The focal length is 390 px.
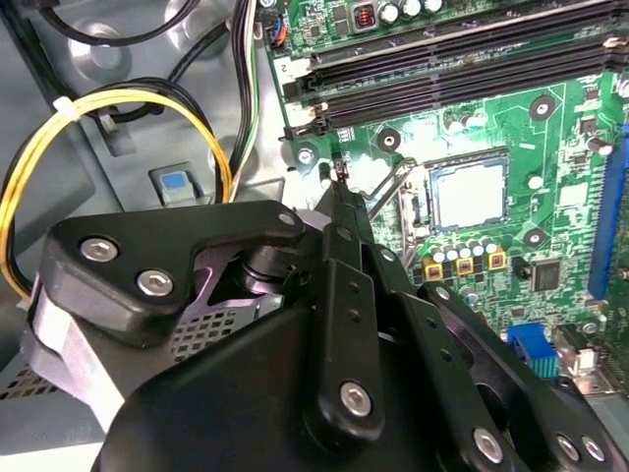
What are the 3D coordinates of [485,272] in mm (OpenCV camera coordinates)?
(105, 24, 238)

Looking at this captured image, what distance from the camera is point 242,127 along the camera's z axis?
0.189m

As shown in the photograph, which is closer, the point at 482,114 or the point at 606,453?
the point at 606,453

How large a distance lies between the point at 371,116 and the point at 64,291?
15.6 cm

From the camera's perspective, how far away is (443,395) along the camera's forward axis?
0.241 feet

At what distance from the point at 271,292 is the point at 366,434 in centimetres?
6.0

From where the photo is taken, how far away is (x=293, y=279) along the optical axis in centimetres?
11.0

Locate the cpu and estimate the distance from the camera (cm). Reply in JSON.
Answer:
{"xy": [469, 192], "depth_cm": 20.6}

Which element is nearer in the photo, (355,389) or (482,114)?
(355,389)

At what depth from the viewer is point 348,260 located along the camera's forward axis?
0.110 metres

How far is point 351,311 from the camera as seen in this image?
86 millimetres

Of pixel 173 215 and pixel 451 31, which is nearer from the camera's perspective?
pixel 173 215

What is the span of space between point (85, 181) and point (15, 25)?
2.92 inches

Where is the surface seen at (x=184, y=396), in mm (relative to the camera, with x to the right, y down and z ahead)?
(-20, 25, 58)

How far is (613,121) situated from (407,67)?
10.9cm

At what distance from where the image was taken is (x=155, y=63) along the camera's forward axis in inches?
7.53

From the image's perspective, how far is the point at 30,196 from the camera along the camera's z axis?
16.5 cm

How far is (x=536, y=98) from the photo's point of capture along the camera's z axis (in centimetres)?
18.7
